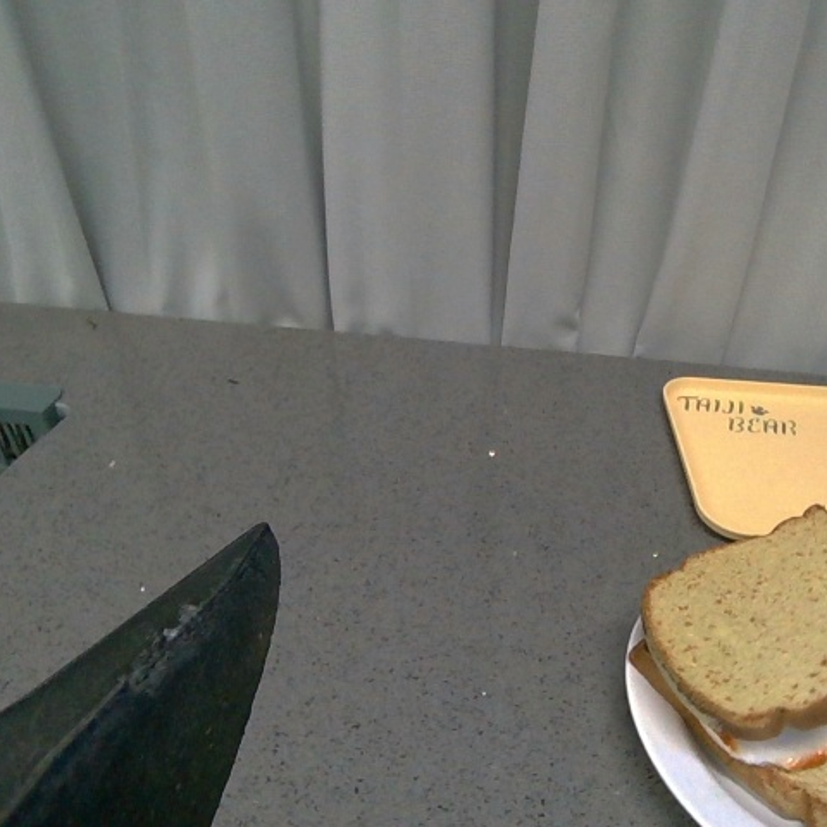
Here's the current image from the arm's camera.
Along the gripper's pointing direction, how far is the fingertip plane from the top slice?
6.5 in in the pointing direction.
Project the fingertip-to-plate near (708,793) vector onto the approach axis: how long is it?
4.4 in forward.
how far sideways is the top slice from the tool tip
My estimate is 4.6 in right.
distance left right from fingers to the plate near (708,793)?
Estimate: 3.5 in right.
Self-check: in my camera frame, up or down to aim at the plate near (708,793)?
Needs to go down.
wrist view, how much up or down to line the jaws with the top slice?
Nudge it 7.6 in down.
